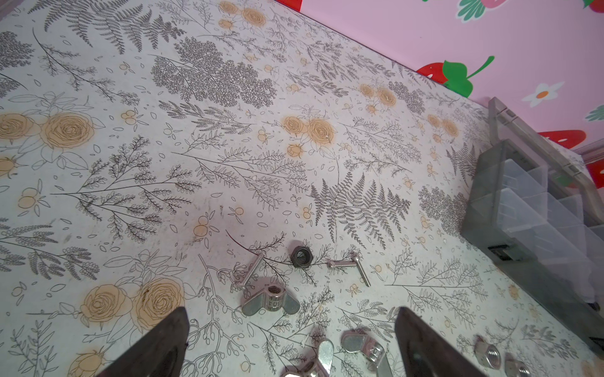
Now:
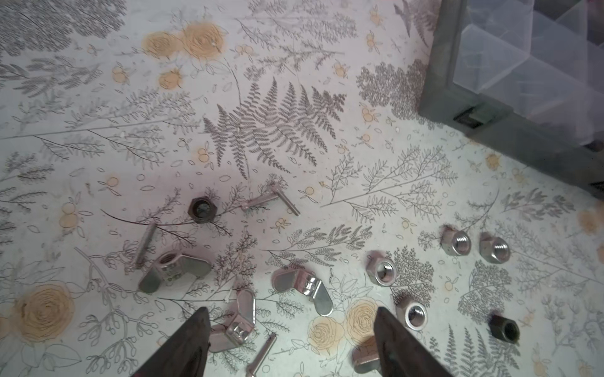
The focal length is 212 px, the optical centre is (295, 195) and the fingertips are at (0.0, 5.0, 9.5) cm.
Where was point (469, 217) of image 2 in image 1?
[496, 335]
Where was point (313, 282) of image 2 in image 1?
[380, 351]
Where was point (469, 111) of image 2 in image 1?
[503, 247]
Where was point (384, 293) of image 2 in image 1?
out of view
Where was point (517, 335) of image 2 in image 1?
out of view
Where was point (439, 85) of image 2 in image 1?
[481, 220]
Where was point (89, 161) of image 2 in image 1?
[227, 189]
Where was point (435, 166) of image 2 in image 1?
[471, 281]
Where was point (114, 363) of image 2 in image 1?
[201, 374]
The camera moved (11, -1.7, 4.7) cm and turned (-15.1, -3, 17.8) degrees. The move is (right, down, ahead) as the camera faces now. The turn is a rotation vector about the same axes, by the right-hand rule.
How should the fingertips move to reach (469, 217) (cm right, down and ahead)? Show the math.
Same point in image 1: (496, 335)
Lens distortion: small
Without the rotation = (496, 335) rotated by (15.1, 3, -17.8) degrees = (522, 208)
Disparity in x = 522 − 469 = 53 px
Pixels from centre = 522 − 295 = 227 px
Depth = (focal length × move right − pixels from centre × move ahead) ÷ disparity = (212 × 11 − 227 × 4.7) ÷ 53 = (2332 − 1066.9) ÷ 53 = 1265.1 ÷ 53 = 23.9 cm
Right of the camera = (x − centre x) × depth ÷ focal length = (469 − 295) × 23.9 ÷ 212 = 19.6 cm
Down from the camera = (y − centre y) × depth ÷ focal length = (217 − 195) × 23.9 ÷ 212 = 2.5 cm
From the fingertips = (right, down, depth) − fingertips = (19.6, 2.5, 23.9) − (0.0, 5.0, 9.5) = (19.6, -2.5, 14.4) cm
Would closing now pinch that exact spot? no
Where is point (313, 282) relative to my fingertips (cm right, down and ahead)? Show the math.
Same point in image 1: (380, 351)
Lens distortion: small
Without the rotation = (380, 351) rotated by (15.1, 3, -17.8) degrees = (413, 251)
Disparity in x = 413 − 313 = 100 px
Pixels from centre = 413 − 295 = 118 px
Depth = (focal length × move right − pixels from centre × move ahead) ÷ disparity = (212 × 11 − 118 × 4.7) ÷ 100 = (2332 − 554.6) ÷ 100 = 1777.4 ÷ 100 = 17.8 cm
Right of the camera ≈ 1.5 cm
Down from the camera ≈ 6.9 cm
From the fingertips = (right, down, depth) − fingertips = (1.5, 6.9, 17.8) − (0.0, 5.0, 9.5) = (1.5, 1.9, 8.3) cm
Would closing now pinch that exact spot? no
